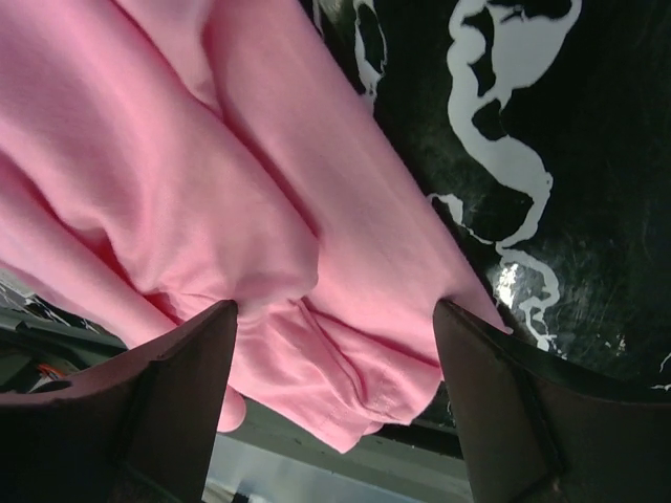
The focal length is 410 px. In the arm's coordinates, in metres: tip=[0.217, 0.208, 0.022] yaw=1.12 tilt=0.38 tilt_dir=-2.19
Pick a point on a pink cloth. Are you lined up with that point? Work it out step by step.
Pink cloth: at (194, 159)
Going straight down, the gripper lands at: (340, 297)
Offset right in the picture ≈ -0.039 m
Offset up in the picture ≈ 0.059 m
Picture right, in the arm's axes = (cos(yaw), sin(yaw)) = (cos(1.12), sin(1.12)) = (0.436, 0.900)
Picture up, in the arm's axes = (-sin(yaw), cos(yaw)) = (-0.900, 0.436)
Move = offset right × picture right + offset up × picture up = -0.039 × (0.436, 0.900) + 0.059 × (-0.900, 0.436) = (-0.070, -0.009) m
Goal = tip + move = (0.217, 0.208) + (-0.070, -0.009) = (0.147, 0.199) m
Distance to move = √((-0.070)² + (-0.009)²) = 0.071 m
Lined up (within 0.02 m)? 0.071 ≥ 0.02, so no
